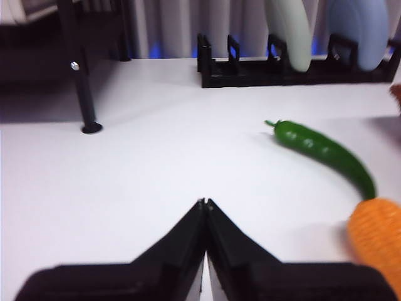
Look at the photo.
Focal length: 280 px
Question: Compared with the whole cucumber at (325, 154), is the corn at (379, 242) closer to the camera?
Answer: yes

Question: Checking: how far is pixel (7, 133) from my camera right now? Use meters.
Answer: I'd say 0.395m.

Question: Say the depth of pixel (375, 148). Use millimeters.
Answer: Close to 382mm.

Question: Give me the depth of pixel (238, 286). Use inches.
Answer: Approximately 2.6in.

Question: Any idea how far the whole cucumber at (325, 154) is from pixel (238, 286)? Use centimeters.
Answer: About 30.1cm, straight-line.

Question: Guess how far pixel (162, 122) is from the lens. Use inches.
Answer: Roughly 17.2in from the viewpoint.

